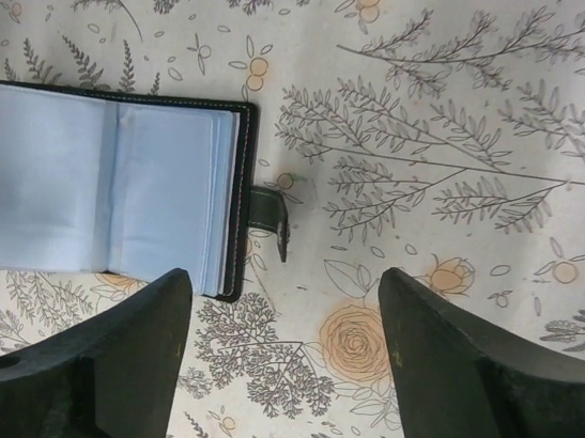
### Checking: how far is the spot at (x=338, y=88) from the spot at (x=547, y=12)? Report lengths in centimeters.
About 9.1cm

### Looking at this photo, what's the depth of the spot at (x=221, y=328)? Report lengths in centimeters.
About 25.3cm

### What's the camera depth reading for the spot at (x=9, y=125)? Report lengths in centimeters.
About 24.3cm

### What's the length of the vector from the spot at (x=221, y=328) to the spot at (x=397, y=203)? Report lengths in centimeters.
About 11.6cm

### Kindly provide the distance between the spot at (x=384, y=26) and the spot at (x=571, y=173). Report lengths in centimeters.
About 10.3cm

### Is the camera more than 52cm away from the spot at (x=384, y=26)? Write 1 for yes and 0 for no.
0

### Is the spot at (x=571, y=173) more than 10cm from where the picture was taken? Write 1 for yes and 0 for no.
1

### Depth of the spot at (x=397, y=203) from the viewer? Report lengths in centimeters.
About 21.7cm

